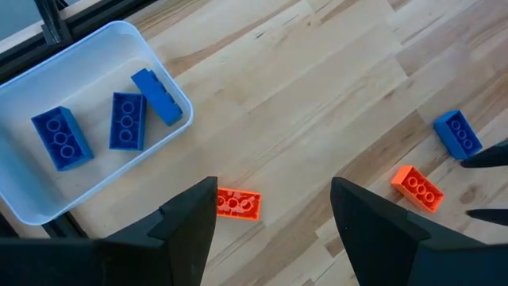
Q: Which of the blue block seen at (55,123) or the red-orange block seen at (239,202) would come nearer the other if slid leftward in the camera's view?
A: the red-orange block
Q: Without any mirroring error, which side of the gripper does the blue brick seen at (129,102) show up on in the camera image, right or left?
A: left
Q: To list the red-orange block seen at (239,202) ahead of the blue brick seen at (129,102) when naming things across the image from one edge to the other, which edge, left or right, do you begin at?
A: right
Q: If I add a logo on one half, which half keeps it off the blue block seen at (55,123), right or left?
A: right
